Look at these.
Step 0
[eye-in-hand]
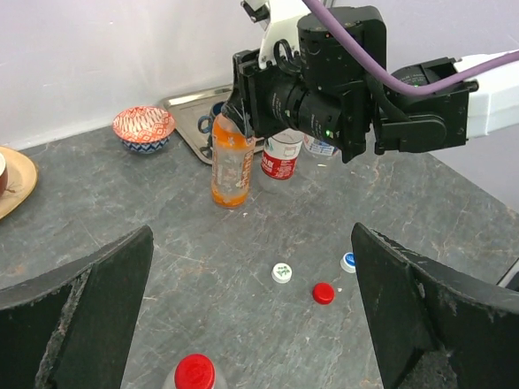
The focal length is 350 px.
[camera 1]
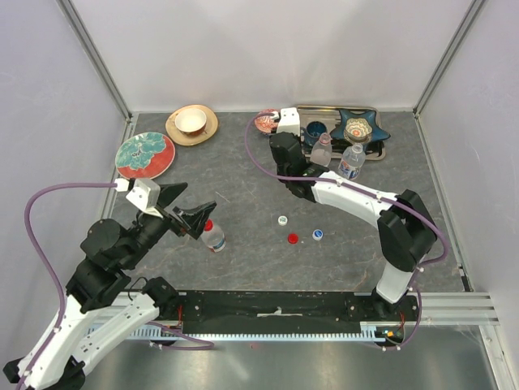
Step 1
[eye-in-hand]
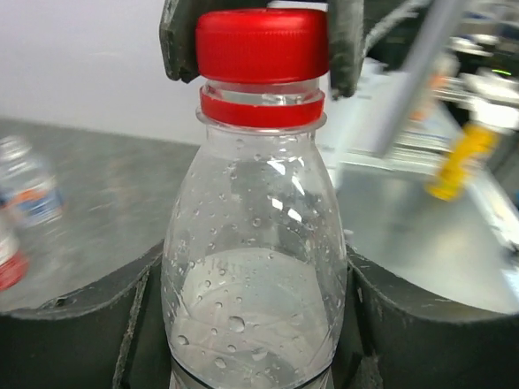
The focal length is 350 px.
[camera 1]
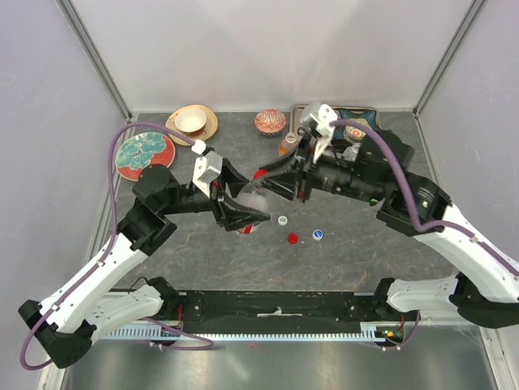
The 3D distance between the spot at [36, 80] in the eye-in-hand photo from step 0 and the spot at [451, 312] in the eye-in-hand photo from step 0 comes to 29.1 in.
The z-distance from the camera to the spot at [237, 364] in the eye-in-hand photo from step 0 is 17.5 in.
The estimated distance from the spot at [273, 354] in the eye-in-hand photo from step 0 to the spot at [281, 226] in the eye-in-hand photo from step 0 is 8.6 in.
